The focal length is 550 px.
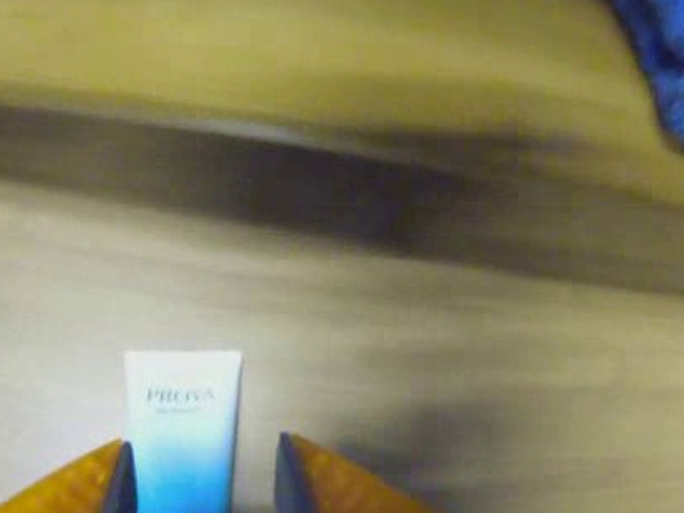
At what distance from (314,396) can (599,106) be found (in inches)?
6.88

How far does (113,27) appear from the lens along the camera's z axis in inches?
6.01

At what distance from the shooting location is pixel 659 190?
15.7 cm

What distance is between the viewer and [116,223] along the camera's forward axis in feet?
0.825

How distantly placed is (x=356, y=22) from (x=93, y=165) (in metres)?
0.170

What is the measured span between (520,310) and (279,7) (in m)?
0.194

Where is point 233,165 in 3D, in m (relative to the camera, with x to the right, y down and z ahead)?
(-0.055, -0.054, 0.275)

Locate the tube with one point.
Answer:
(181,456)

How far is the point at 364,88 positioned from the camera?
6.05 inches

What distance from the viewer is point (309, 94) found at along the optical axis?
0.149 m

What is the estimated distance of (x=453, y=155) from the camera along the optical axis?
0.488 ft

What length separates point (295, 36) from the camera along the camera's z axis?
160 millimetres

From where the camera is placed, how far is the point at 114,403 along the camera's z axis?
8.51 inches

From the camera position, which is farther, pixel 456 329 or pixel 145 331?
pixel 456 329

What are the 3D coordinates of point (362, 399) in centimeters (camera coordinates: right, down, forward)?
(1.1, 7.2, 23.6)

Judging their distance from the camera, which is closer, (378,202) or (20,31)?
(20,31)

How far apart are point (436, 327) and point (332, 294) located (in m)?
0.053

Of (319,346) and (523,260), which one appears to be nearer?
(319,346)
